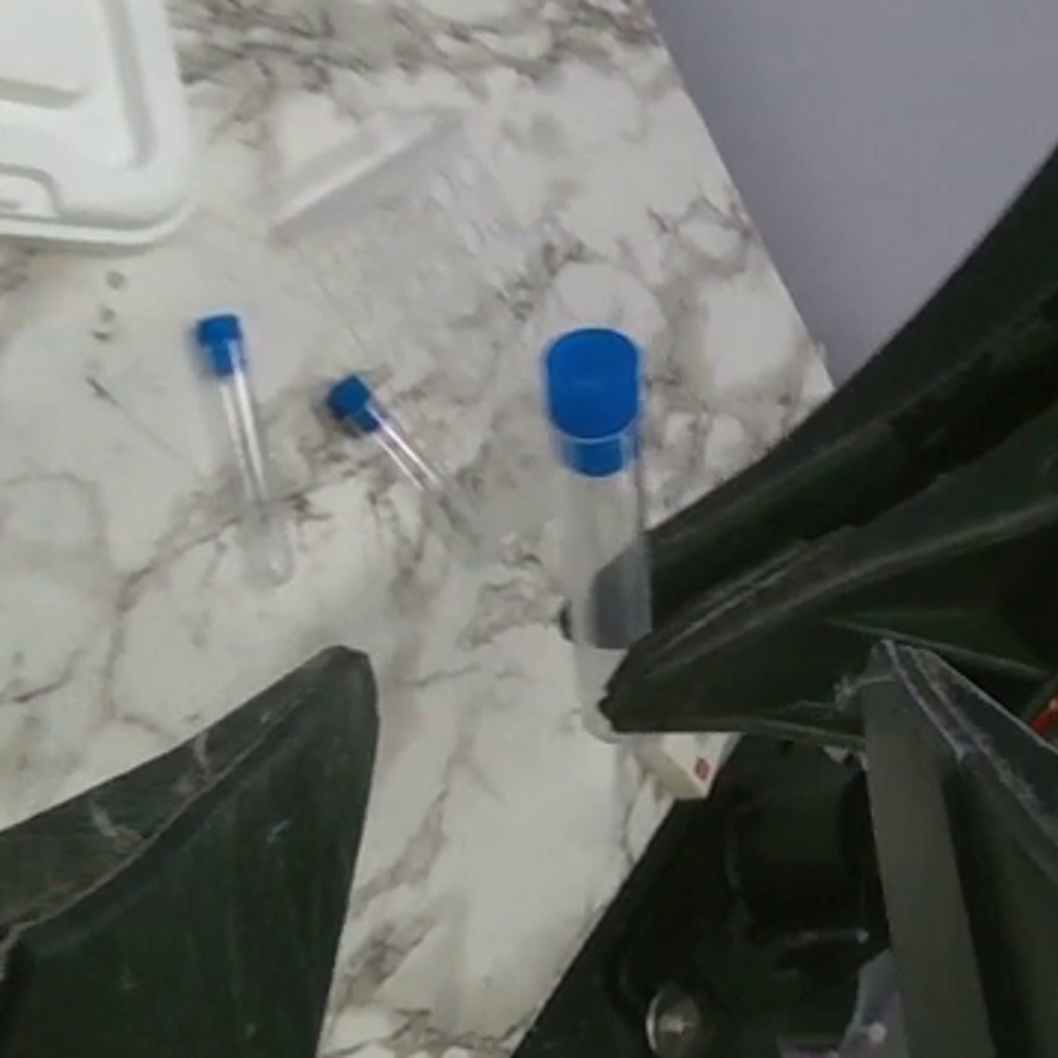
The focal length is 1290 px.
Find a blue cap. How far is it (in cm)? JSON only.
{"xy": [594, 357], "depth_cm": 16.4}
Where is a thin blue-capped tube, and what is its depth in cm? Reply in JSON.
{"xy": [217, 333], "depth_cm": 38.9}
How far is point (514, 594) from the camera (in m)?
0.478
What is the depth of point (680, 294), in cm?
61.7
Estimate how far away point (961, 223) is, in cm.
67.9
